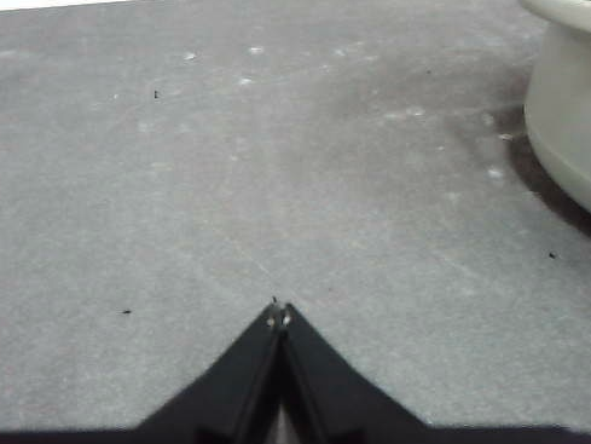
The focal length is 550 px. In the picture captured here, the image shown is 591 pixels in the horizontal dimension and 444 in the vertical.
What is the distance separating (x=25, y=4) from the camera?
0.65m

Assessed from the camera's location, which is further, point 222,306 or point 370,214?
point 370,214

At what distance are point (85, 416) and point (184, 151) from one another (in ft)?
0.67

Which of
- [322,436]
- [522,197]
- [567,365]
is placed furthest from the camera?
[522,197]

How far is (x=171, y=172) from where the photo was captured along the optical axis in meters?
0.36

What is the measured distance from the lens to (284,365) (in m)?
0.11

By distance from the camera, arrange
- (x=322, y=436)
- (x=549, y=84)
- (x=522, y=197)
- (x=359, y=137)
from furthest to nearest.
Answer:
(x=359, y=137) → (x=522, y=197) → (x=549, y=84) → (x=322, y=436)

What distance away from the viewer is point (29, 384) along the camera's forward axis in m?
0.24

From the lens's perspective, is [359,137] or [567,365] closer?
[567,365]

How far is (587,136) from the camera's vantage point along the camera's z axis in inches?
10.81

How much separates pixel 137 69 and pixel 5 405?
0.35 m

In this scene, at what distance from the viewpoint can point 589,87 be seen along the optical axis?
267mm

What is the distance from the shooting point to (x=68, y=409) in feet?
0.75

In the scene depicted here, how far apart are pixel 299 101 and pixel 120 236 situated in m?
0.20

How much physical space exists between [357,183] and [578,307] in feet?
0.46

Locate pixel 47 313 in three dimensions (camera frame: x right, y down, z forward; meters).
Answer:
(-0.122, 0.045, 0.268)

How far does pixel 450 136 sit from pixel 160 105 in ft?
0.74

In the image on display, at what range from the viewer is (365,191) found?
34.1 cm

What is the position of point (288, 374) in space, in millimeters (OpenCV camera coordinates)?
(-1, 30, 108)

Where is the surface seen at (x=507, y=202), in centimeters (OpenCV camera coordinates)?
(12.5, -1.2, 33.0)

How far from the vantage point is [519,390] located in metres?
0.23

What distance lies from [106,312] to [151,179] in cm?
11.5

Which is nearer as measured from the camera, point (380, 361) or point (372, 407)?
point (372, 407)
